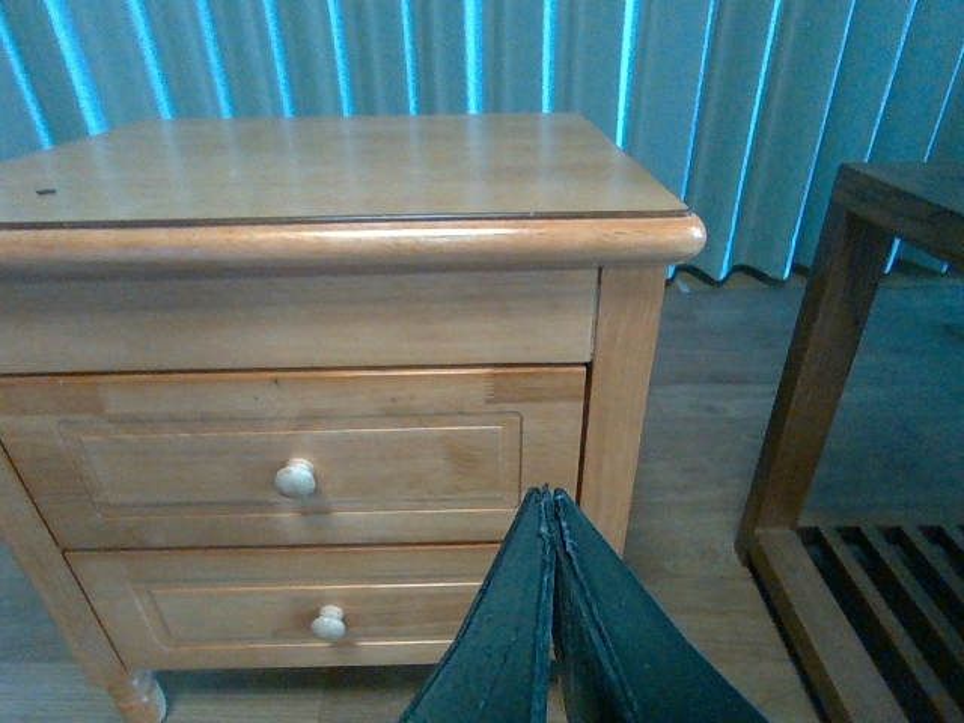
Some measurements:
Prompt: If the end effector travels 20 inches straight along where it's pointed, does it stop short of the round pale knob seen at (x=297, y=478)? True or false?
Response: False.

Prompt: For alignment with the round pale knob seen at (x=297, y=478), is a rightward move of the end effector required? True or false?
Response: False.

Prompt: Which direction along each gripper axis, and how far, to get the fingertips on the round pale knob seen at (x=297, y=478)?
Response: Left: 5.0 inches, then down: 7.1 inches, then forward: 8.5 inches.

